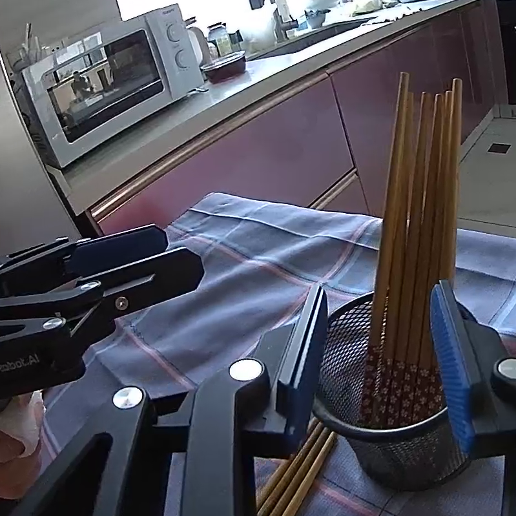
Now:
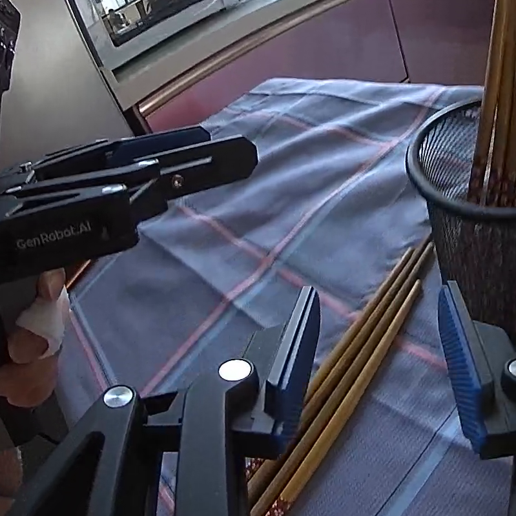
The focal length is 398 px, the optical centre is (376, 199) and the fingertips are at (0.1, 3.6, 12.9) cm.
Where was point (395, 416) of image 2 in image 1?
out of view
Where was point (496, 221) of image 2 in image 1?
[377, 439]
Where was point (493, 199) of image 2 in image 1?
[384, 384]
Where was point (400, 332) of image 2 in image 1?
[317, 477]
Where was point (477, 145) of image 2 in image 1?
[370, 338]
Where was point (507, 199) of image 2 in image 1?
[397, 385]
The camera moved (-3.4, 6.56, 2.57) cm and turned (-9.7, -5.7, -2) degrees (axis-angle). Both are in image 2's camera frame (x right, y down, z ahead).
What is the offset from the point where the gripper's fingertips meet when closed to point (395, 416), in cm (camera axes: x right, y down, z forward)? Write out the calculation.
Same point in image 1: out of view, so can't triangulate
Depth: about 17.5 cm
Right of the camera: about 0.9 cm
Down from the camera: about 10.7 cm
Offset = (right, down, depth) - fingertips = (0.9, 10.7, 17.5) - (0.1, 3.6, 12.9) = (0.8, 7.1, 4.6) cm
Between the fingers? no
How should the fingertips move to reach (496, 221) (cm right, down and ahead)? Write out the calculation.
Same point in image 1: (377, 439)
Lens distortion: too large to triangulate
Depth: about 13.0 cm
Right of the camera = (x - centre x) * depth / focal length = (496 - 376) * 13.0 / 398 = 3.9 cm
Down from the camera = (y - centre y) * depth / focal length = (221 - 199) * 13.0 / 398 = 0.7 cm
Offset = (right, down, depth) - fingertips = (3.9, 0.7, 13.0) - (0.1, 3.6, 12.9) = (3.8, -2.9, 0.1) cm
Between the fingers? no
